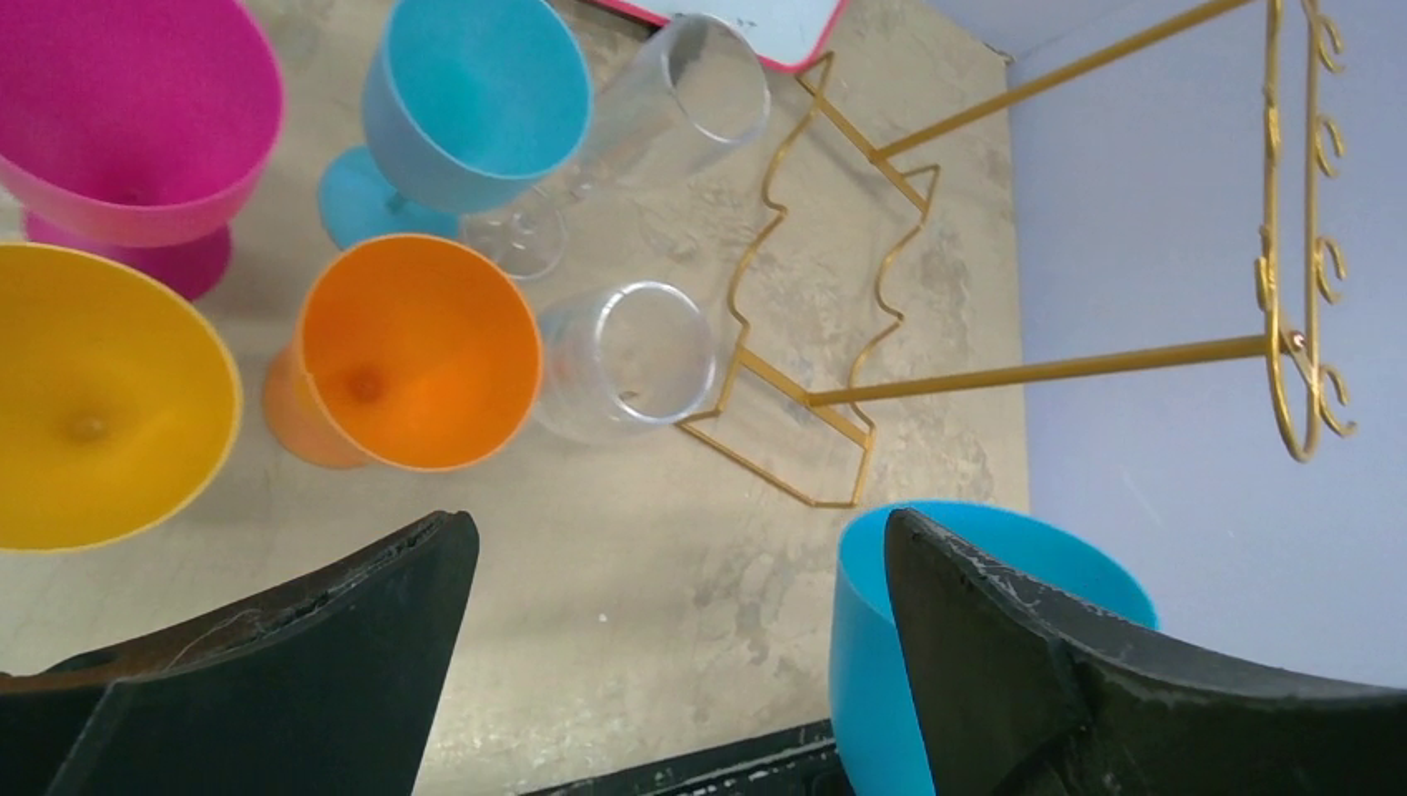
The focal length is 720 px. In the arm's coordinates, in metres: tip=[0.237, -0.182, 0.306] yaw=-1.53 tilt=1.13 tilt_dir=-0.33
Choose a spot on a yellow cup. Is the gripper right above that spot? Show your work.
Yellow cup: at (120, 377)
Going straight down, the gripper lands at: (358, 527)
Offset right in the picture ≈ -0.104 m
Offset up in the picture ≈ 0.054 m
Picture right, in the arm's axes = (cos(yaw), sin(yaw)) = (cos(-1.53), sin(-1.53)) = (0.041, -0.999)
Picture up, in the arm's axes = (-sin(yaw), cos(yaw)) = (0.999, 0.041)
Move = offset right · picture right + offset up · picture up = -0.104 · (0.041, -0.999) + 0.054 · (0.999, 0.041) = (0.050, 0.106) m
Target = tip + move = (0.237, -0.182) + (0.050, 0.106) = (0.287, -0.076) m
Distance to move = √(0.050² + 0.106²) = 0.117 m
Lined up (within 0.02 m)? 0.117 ≥ 0.02, so no
